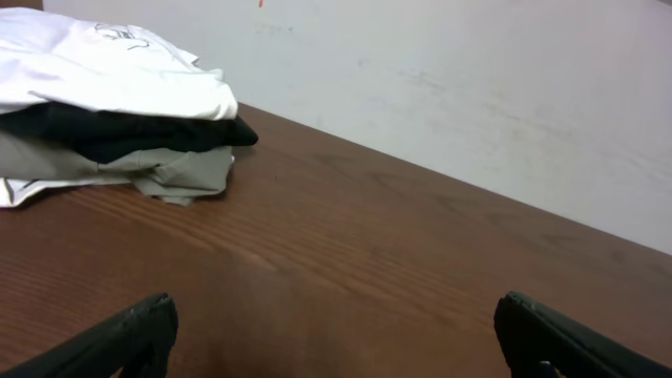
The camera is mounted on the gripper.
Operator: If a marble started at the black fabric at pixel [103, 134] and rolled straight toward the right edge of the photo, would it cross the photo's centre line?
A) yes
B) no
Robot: A) yes
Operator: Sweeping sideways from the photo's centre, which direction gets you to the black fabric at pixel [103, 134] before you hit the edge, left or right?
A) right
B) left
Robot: B) left
